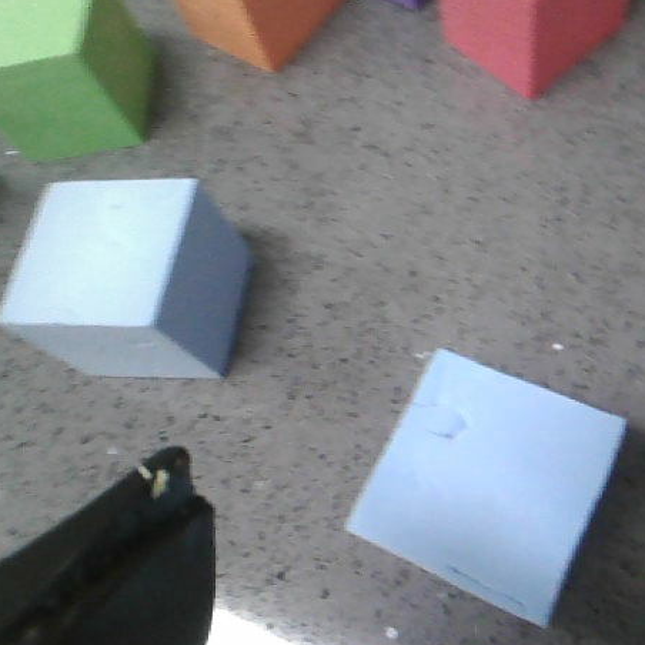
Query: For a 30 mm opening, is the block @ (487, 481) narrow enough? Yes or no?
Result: no
